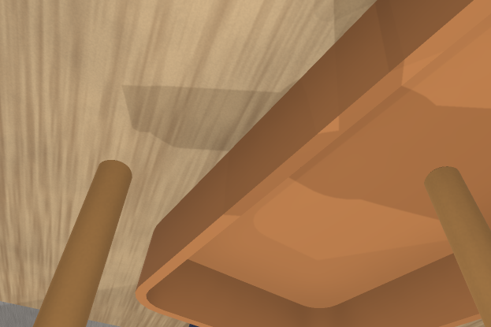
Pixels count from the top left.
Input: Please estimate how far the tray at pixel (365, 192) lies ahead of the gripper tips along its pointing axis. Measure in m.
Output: 0.030m
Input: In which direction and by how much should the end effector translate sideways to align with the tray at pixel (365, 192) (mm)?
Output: Right: 44mm
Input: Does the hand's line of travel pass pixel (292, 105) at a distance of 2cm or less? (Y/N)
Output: Y
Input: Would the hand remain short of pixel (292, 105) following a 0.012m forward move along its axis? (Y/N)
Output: Y
